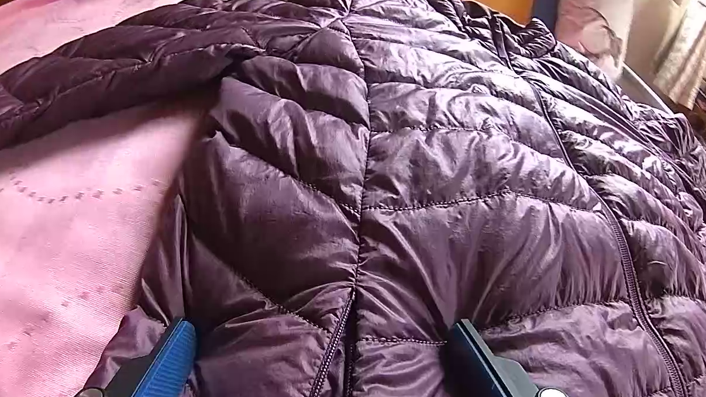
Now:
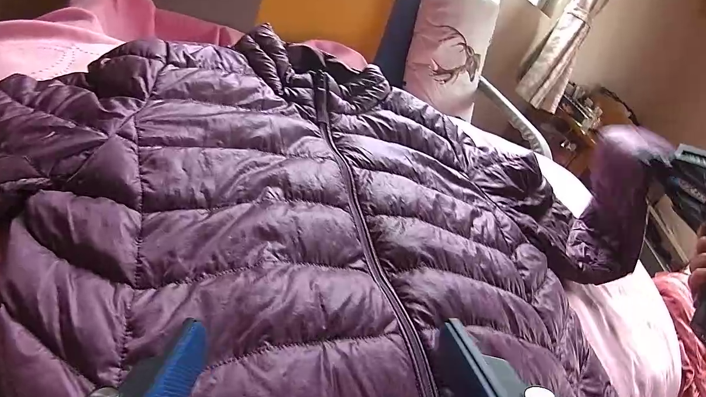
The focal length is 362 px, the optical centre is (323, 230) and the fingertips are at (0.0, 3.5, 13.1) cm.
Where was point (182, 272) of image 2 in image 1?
[416, 121]
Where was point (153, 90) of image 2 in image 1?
[351, 7]
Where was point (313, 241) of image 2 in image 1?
[525, 127]
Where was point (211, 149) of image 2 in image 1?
[419, 49]
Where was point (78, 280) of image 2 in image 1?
[311, 115]
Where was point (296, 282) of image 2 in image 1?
[520, 149]
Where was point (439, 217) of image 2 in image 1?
[616, 145]
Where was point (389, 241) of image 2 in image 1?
[581, 149]
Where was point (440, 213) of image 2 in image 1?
[617, 142]
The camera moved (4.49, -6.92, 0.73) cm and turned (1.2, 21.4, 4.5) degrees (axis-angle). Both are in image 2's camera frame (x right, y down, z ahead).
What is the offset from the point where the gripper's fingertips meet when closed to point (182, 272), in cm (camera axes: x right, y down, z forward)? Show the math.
Same point in image 1: (416, 121)
Lens distortion: small
With the camera's turn undone = (416, 121) rotated by (-1.2, -21.4, -4.5) degrees = (270, 130)
Shift in y = 130 - 272 = -142 px
Pixels from centre = 130 - 230 = -100 px
Depth = (focal length * move down - pixels from centre * move ahead) / shift = (362 * (-6.92) - (-100) * 0.73) / (-142) = (-2505.04 - (-73)) / (-142) = -2432.04 / (-142) = 17.1 cm
Right of the camera: about -7.1 cm
Down from the camera: about 2.1 cm
Offset = (right, down, depth) - fingertips = (-7.1, 2.1, 17.1) - (0.0, 3.5, 13.1) = (-7.1, -1.4, 4.0) cm
Between the fingers? no
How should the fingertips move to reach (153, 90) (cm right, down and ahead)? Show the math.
Same point in image 1: (351, 7)
Lens distortion: too large to triangulate
Estimated depth: about 24.7 cm
Right of the camera: about -13.3 cm
Down from the camera: about -11.0 cm
Offset = (right, down, depth) - fingertips = (-13.3, -11.0, 24.7) - (0.0, 3.5, 13.1) = (-13.3, -14.5, 11.6) cm
Between the fingers? no
